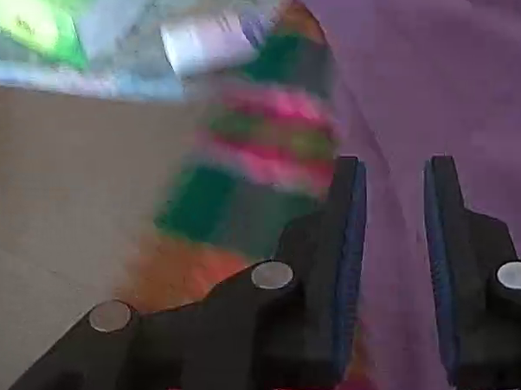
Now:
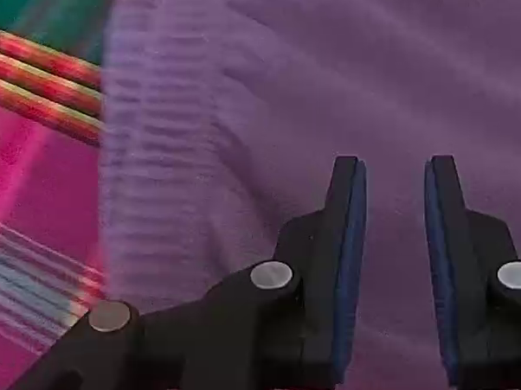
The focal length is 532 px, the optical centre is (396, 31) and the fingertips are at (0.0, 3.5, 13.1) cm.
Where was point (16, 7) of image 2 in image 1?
[211, 211]
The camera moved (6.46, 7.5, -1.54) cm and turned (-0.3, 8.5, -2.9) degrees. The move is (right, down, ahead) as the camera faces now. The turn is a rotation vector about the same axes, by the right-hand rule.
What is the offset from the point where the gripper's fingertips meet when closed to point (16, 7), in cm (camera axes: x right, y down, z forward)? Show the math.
In image 1: (211, 211)
Lens distortion: too large to triangulate
Depth: about 18.3 cm
Right of the camera: about -16.1 cm
Down from the camera: about -1.0 cm
Offset = (right, down, depth) - fingertips = (-16.1, -1.0, 18.3) - (0.0, 3.5, 13.1) = (-16.1, -4.5, 5.2) cm
Would the fingertips close on that exact spot? no
